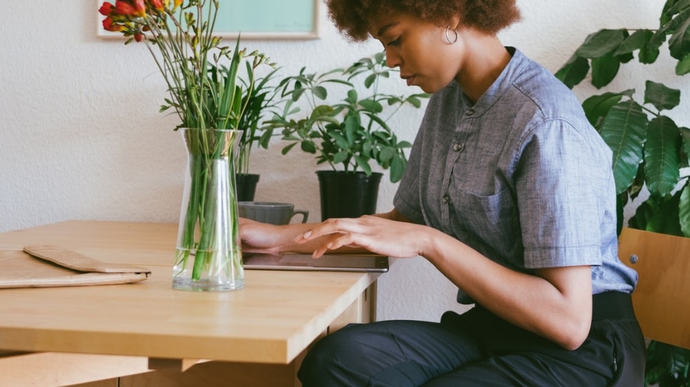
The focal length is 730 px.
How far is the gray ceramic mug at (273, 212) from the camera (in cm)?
165.3
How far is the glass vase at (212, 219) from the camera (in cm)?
96.0
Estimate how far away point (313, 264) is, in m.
1.257
